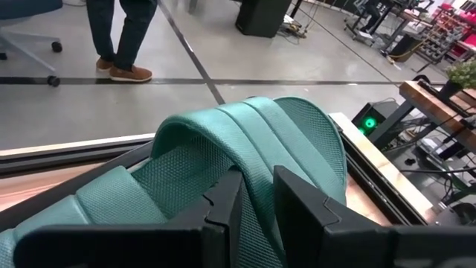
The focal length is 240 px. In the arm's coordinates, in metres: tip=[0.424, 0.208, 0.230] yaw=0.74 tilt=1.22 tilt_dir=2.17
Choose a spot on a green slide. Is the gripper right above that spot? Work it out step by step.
Green slide: at (258, 133)
Going straight down, the gripper lands at: (261, 178)
Gap right in the image ≈ -0.002 m
Gap up in the image ≈ 0.023 m
Image right, in the arm's axes = (cos(yaw), sin(yaw)) = (cos(0.74), sin(0.74)) = (0.738, 0.674)
Image up, in the arm's axes = (-sin(yaw), cos(yaw)) = (-0.674, 0.738)
Move = gap right · image right + gap up · image up = -0.002 · (0.738, 0.674) + 0.023 · (-0.674, 0.738) = (-0.017, 0.016) m
New position = tip + move = (0.424, 0.208) + (-0.017, 0.016) = (0.407, 0.224) m
Length of the move = √((-0.017)² + 0.016²) = 0.023 m
Lined up (within 0.02 m)? 0.023 ≥ 0.02, so no
